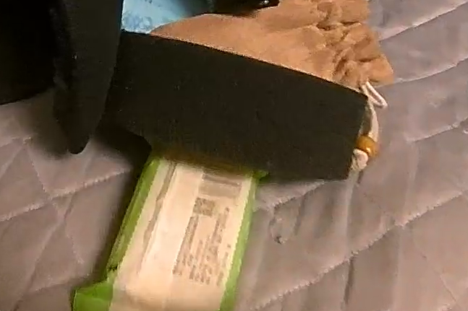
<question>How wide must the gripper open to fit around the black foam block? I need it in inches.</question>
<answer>1.8</answer>
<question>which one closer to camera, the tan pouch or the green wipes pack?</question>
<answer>green wipes pack</answer>
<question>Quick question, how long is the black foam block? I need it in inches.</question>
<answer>4.2</answer>
